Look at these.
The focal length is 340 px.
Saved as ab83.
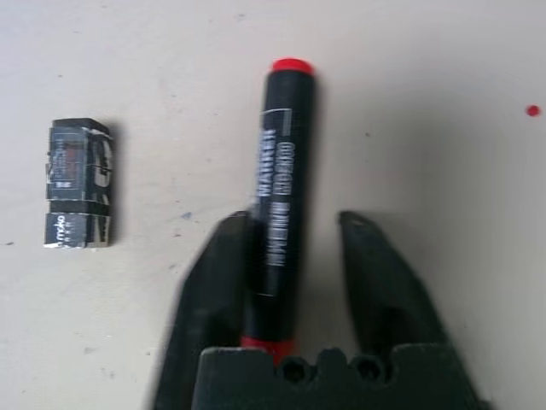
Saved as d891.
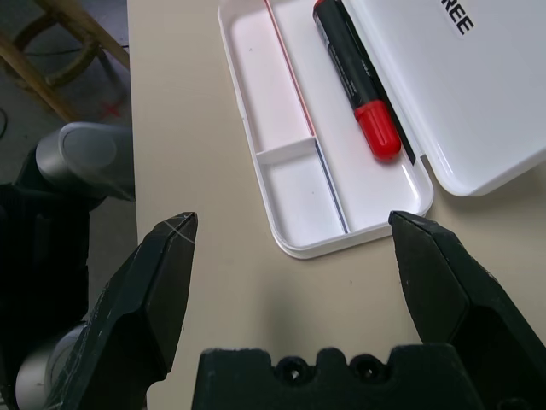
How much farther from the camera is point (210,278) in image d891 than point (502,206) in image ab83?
2.8 inches
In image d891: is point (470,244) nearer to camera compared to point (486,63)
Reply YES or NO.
NO
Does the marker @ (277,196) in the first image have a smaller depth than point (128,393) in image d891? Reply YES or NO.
NO
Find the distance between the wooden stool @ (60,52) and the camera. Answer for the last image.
54.2 inches
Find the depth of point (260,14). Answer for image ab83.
5.0 inches
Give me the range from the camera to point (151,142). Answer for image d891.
9.0 inches
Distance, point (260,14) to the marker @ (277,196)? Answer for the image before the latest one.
2.8 inches
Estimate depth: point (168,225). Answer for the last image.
4.1 inches
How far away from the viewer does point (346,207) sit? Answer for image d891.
7.2 inches
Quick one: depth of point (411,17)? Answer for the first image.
4.9 inches
